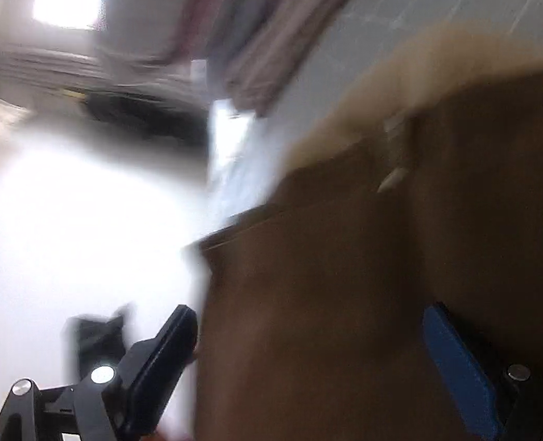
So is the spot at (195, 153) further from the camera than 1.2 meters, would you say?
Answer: Yes.
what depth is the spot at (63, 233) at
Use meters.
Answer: About 1.447 meters.
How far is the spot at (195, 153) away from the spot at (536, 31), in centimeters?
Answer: About 278.0 centimeters.
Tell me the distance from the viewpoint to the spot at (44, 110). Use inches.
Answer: About 82.4 inches.
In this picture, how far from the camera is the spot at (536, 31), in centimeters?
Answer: About 12.4 centimeters.
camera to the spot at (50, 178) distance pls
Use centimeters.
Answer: About 166.7 centimeters.
